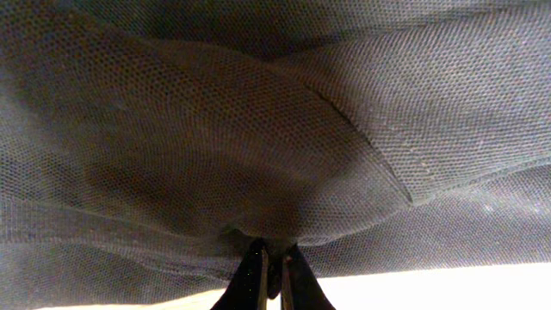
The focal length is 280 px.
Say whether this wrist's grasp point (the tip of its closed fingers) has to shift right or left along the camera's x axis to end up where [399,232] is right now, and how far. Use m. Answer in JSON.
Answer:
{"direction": "right", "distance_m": 0.045}

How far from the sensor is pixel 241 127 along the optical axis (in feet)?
0.222

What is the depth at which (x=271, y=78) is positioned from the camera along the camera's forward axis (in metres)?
0.068

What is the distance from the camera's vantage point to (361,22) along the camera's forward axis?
71 millimetres

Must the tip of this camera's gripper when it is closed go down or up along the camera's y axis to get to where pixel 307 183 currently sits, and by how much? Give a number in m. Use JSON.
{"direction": "up", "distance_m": 0.026}

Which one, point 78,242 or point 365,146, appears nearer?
point 365,146

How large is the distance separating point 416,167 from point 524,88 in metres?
0.033

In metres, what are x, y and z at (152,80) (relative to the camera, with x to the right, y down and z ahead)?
(-0.028, -0.017, 0.063)

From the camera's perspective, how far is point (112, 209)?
86mm

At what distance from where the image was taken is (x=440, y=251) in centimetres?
10.2

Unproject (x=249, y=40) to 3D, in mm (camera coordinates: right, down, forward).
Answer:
(-8, -32, 77)

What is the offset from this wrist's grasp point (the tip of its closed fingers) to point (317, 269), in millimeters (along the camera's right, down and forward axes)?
(16, 7, 5)

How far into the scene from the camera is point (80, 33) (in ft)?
0.196

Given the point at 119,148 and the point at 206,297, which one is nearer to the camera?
the point at 119,148

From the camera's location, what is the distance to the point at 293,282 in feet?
0.214

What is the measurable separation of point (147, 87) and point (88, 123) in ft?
0.076

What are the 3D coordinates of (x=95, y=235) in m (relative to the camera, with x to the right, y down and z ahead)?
(-0.060, 0.026, 0.092)

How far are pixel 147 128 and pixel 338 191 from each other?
0.054m

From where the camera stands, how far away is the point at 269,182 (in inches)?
3.21

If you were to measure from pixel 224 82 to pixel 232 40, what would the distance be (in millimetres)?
18

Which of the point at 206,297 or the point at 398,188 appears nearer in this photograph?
the point at 398,188

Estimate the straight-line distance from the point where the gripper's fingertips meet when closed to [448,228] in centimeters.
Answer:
6.3

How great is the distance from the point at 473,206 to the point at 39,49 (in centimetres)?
13.3

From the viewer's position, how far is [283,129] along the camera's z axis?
0.068 meters

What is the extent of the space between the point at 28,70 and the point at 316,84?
0.067 metres
